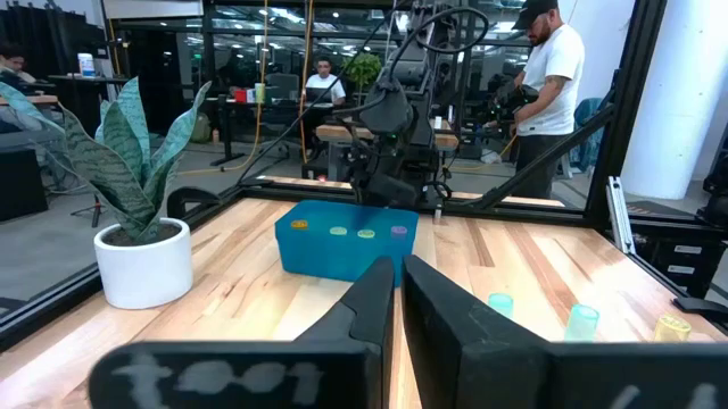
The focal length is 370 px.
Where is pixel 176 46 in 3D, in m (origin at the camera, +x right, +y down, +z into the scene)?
(-2.201, -1.880, 4.229)

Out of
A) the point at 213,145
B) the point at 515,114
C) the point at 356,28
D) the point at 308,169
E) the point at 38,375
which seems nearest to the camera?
the point at 38,375

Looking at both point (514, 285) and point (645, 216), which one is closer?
point (514, 285)

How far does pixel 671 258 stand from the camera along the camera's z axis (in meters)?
0.71

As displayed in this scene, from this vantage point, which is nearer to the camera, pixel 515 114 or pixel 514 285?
pixel 514 285

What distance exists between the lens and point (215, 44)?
13.706 feet

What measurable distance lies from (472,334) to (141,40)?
5267mm

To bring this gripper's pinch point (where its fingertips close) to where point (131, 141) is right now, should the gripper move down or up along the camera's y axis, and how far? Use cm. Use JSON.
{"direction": "up", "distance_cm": 8.8}

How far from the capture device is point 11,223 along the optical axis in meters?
2.49

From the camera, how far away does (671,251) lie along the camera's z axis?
71.2cm

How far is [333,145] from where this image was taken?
6.763 ft

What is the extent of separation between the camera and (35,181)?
2.64m

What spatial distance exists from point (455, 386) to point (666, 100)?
433.0cm

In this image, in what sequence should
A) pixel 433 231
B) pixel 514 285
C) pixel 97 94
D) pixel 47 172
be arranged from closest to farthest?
pixel 514 285, pixel 433 231, pixel 47 172, pixel 97 94

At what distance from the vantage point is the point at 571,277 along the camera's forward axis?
1.740 feet

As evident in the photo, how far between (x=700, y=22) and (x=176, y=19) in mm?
5163

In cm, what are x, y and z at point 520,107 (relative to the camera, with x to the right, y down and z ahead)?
(79.8, -52.5, 190.8)

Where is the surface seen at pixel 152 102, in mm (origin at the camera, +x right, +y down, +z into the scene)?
(-2564, -1264, 4380)

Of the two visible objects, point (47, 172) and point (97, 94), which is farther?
point (97, 94)

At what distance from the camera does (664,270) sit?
2.374 ft

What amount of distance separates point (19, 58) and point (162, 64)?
4.154 feet

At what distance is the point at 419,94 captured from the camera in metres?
0.56

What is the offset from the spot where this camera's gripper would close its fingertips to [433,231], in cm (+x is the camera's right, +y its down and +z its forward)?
(11.2, 2.3, 56.1)

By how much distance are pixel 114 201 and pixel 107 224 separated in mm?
2678

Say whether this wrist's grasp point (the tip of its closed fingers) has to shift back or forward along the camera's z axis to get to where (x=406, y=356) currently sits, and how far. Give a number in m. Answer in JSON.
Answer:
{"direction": "forward", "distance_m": 0.251}

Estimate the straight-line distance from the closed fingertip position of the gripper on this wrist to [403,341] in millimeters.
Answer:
298

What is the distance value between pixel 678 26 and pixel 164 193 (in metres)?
4.29
